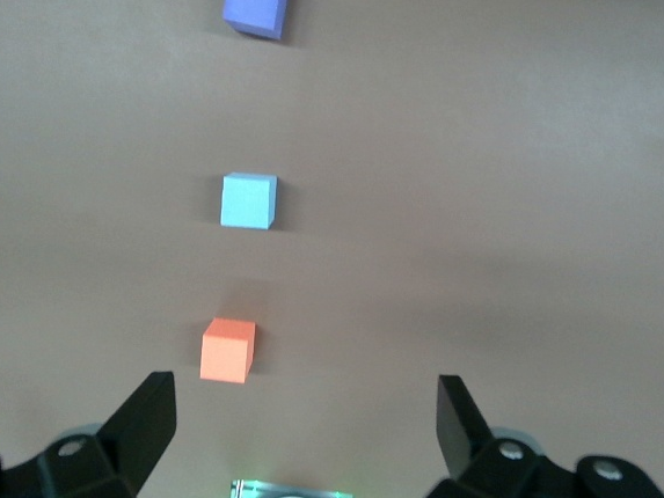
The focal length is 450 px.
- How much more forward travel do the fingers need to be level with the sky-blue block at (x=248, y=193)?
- 39.2 cm ahead.
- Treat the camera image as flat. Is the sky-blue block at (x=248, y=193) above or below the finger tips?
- In the camera image, the sky-blue block at (x=248, y=193) is above the finger tips.
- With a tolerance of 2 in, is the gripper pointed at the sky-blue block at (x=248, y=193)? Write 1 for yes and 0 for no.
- 0
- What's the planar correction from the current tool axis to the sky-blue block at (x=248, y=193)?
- It's 9.7 cm left and 4.9 cm up in the gripper's frame.
